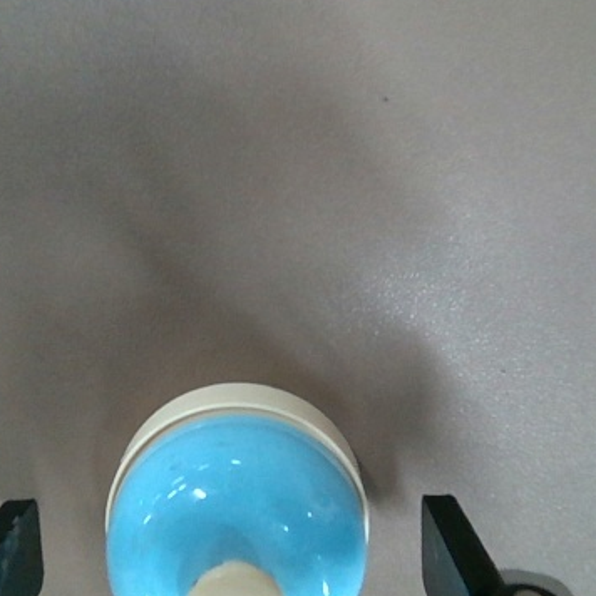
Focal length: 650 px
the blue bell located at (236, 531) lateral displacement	0.004 m to the right
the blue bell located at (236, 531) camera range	0.121 m
